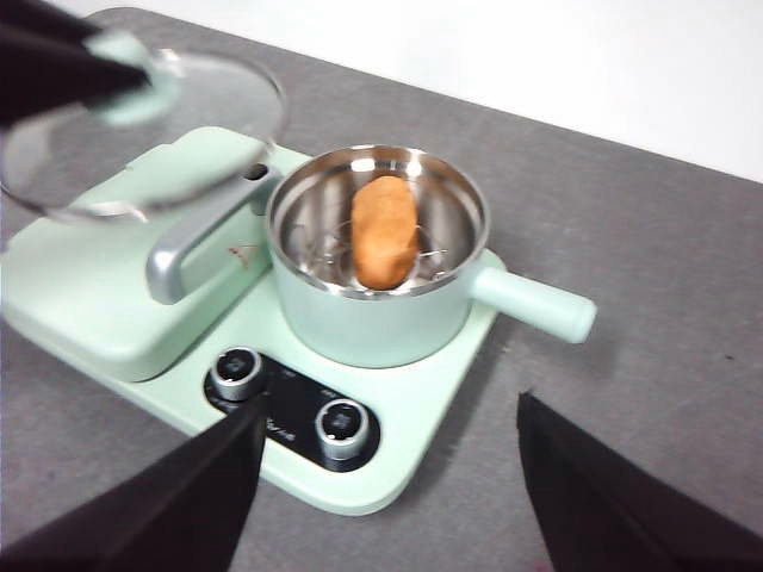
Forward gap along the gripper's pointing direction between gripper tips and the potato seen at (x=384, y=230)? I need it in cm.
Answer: 25.5cm or so.
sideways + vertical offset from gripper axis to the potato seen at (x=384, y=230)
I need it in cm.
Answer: Move the gripper 0.5cm left and 2.7cm down.
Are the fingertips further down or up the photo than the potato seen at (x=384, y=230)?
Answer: The fingertips are further down in the photo.
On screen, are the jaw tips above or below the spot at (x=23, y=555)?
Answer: In the picture, the jaw tips are above the spot at (x=23, y=555).
